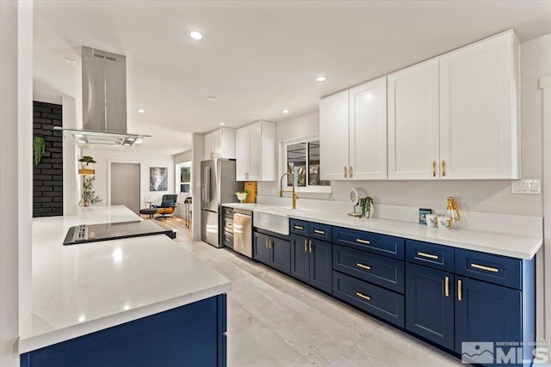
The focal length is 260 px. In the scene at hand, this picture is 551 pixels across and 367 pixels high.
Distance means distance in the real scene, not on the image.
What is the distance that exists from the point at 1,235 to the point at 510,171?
8.68 ft

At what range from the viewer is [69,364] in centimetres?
84

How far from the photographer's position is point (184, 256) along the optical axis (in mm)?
1491

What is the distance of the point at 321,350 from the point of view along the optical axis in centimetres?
201

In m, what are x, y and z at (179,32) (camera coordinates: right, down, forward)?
(-0.68, -1.08, 1.88)

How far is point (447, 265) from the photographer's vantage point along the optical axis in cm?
188

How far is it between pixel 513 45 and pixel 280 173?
3258 mm

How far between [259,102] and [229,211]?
2.14m

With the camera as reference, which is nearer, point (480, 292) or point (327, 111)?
point (480, 292)

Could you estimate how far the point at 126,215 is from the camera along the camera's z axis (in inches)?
128

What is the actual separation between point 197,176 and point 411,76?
15.2 ft

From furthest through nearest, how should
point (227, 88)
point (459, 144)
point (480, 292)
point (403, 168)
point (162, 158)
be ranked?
point (162, 158) > point (227, 88) > point (403, 168) > point (459, 144) > point (480, 292)

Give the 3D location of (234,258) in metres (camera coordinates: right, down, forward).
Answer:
(-0.69, 1.26, 4.41)

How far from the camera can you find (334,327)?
7.55 feet

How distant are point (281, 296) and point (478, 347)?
175 centimetres

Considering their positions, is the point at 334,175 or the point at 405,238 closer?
the point at 405,238

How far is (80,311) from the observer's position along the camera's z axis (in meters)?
0.88

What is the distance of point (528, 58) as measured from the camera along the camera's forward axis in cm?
201

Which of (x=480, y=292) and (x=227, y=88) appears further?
(x=227, y=88)

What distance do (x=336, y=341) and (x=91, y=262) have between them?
183 cm

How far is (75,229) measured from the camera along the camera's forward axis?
87.2 inches

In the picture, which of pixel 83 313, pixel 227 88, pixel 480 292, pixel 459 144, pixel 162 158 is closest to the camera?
pixel 83 313

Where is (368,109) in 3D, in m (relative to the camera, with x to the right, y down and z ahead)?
(0.97, -0.77, 2.76)
